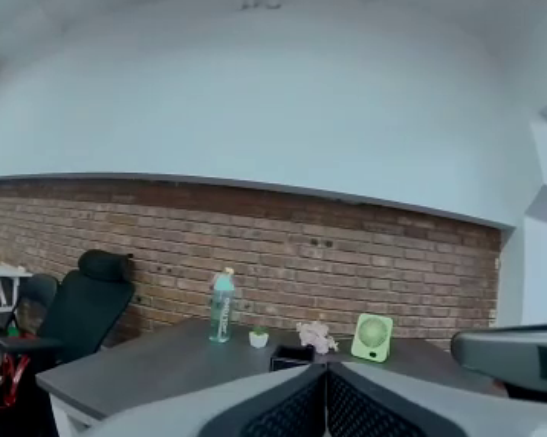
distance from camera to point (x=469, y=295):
95 cm
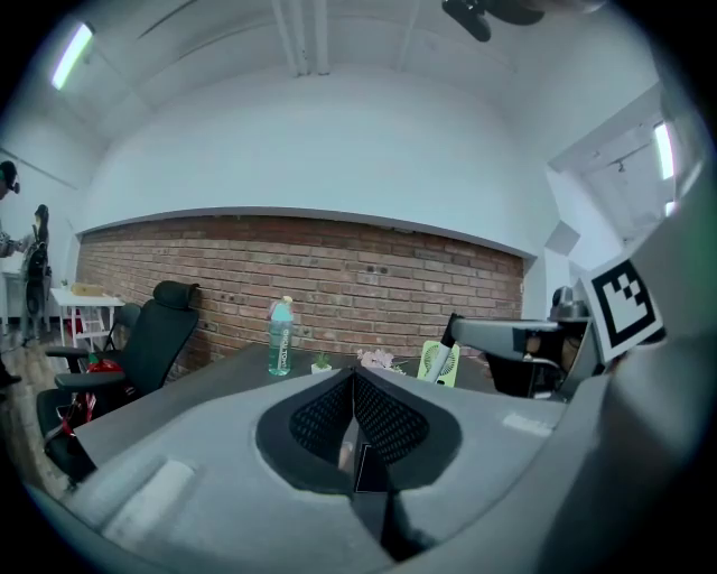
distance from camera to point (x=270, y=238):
86 cm
